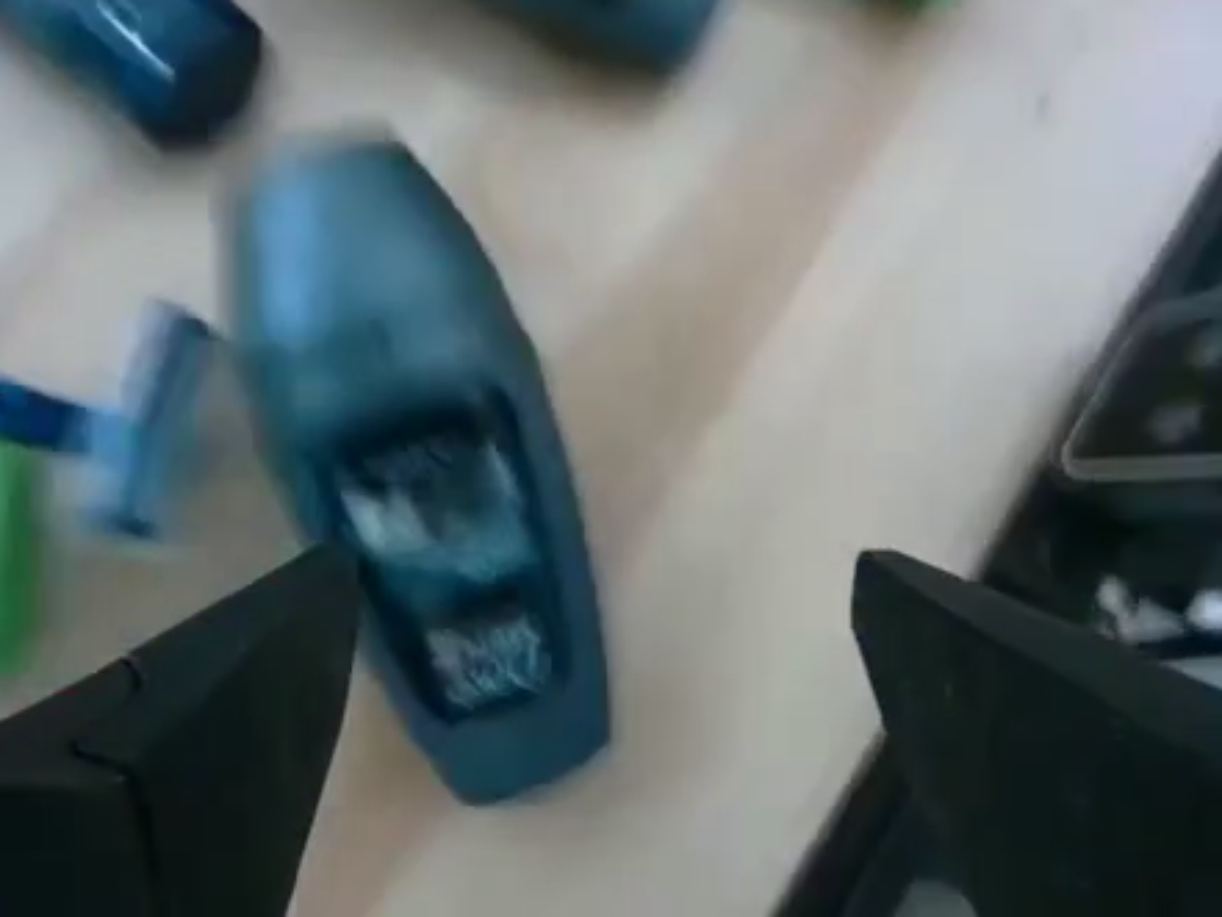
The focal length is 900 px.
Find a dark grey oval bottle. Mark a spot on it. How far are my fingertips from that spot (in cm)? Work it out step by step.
Where the fingertips would meet: pixel (609, 585), depth ≈ 11.0 cm
Dark grey oval bottle: pixel (422, 516), depth ≈ 13.1 cm
Ahead = object depth - fingertip depth = 13.1 - 11.0 = 2.1 cm
Right of the fingertips ≈ -2.5 cm
Down from the fingertips ≈ -0.6 cm
Total distance = √(ahead² + right² + down²) = √(2.1² + (-2.5)² + (-0.6)²) = 3.3 cm
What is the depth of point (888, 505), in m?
0.188
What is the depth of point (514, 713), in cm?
13.8
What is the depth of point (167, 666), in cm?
7.2
